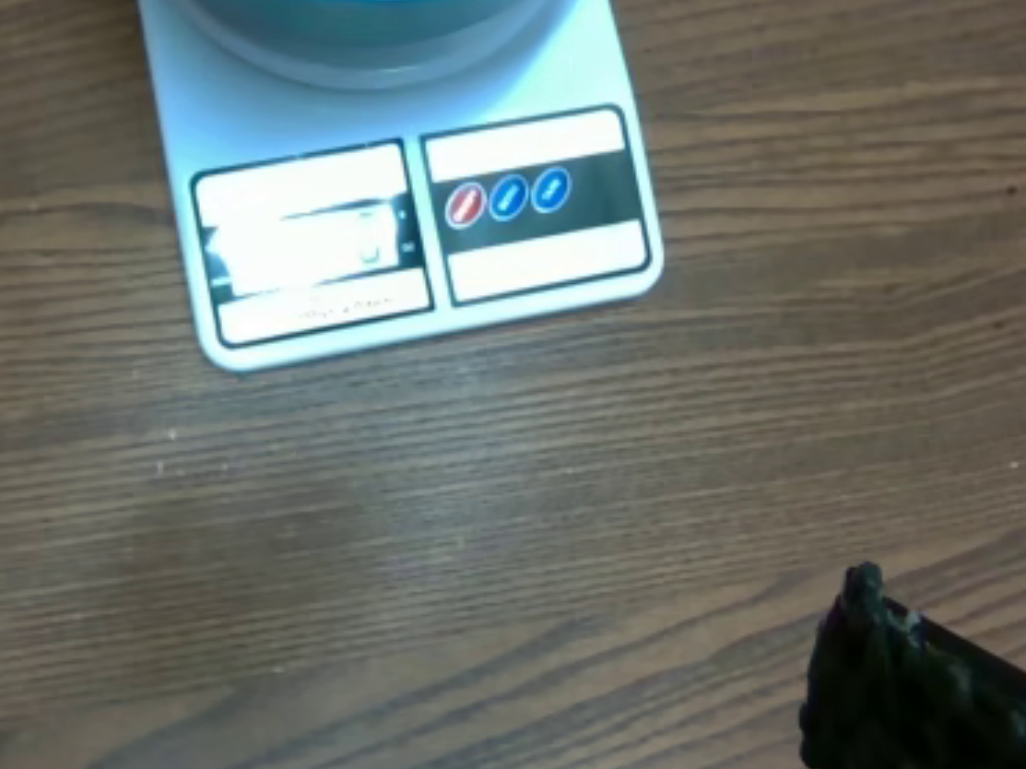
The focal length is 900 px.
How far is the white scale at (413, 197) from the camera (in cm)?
29.0
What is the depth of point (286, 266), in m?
0.279
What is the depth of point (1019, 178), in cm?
32.8
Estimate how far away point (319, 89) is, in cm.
28.3
